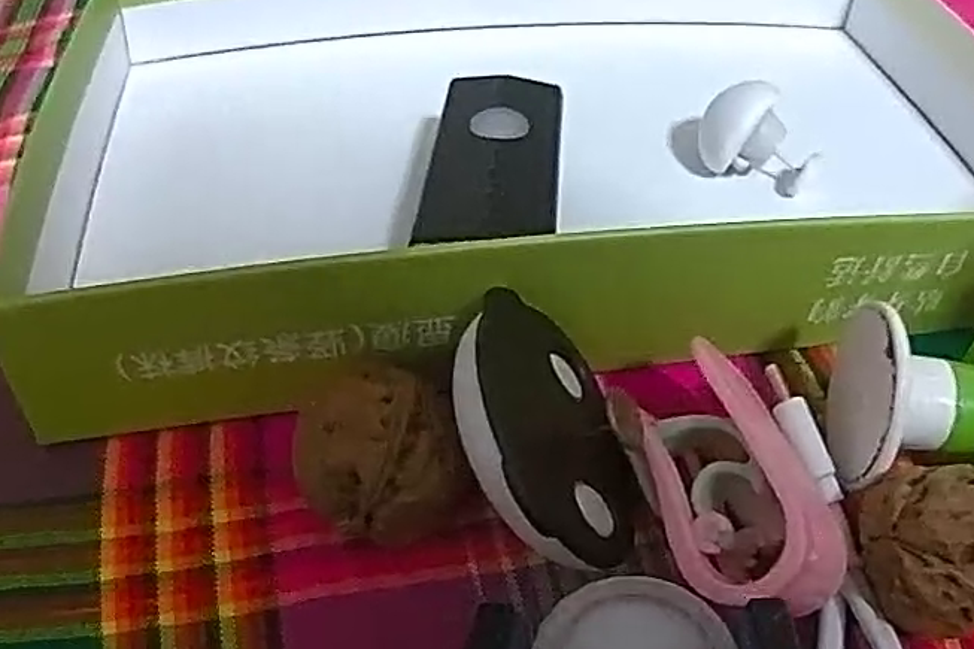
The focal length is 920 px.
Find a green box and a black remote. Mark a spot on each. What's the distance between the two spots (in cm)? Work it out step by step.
Green box: pixel (254, 339), depth ≈ 14.4 cm
Black remote: pixel (489, 161), depth ≈ 18.3 cm
Offset across the image ≈ 5.1 cm
Depth offset = 18.3 − 14.4 = 3.9 cm
Straight-line distance = √(offset across the image² + depth offset²) = √(5.1² + 3.9²) = 6.4 cm
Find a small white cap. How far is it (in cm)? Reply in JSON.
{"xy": [736, 127], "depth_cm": 21.5}
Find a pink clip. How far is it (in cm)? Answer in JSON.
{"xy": [813, 548], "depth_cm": 13.0}
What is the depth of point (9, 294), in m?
0.13
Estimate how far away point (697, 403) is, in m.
0.18
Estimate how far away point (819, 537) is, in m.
0.13
